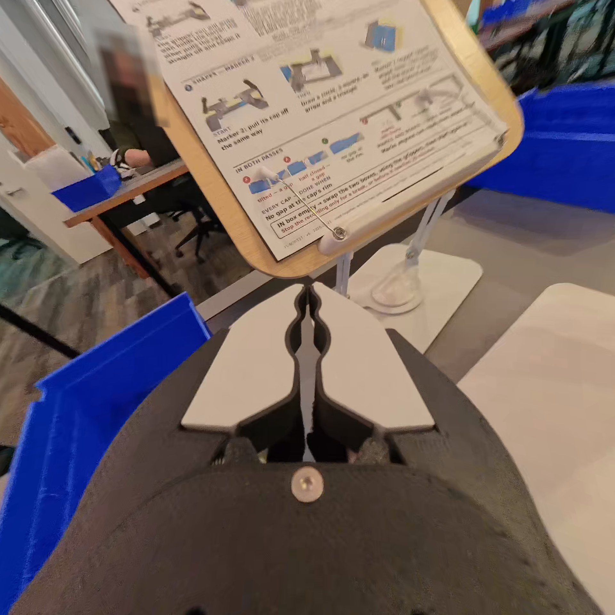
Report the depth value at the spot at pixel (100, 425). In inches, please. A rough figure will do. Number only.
14

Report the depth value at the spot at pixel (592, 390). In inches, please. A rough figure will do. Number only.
9

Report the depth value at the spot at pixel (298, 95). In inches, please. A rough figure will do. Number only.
10

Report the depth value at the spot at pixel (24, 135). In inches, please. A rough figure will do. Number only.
65

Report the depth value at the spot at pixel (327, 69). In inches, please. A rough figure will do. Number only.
10

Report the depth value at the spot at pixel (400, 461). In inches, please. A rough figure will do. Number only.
2

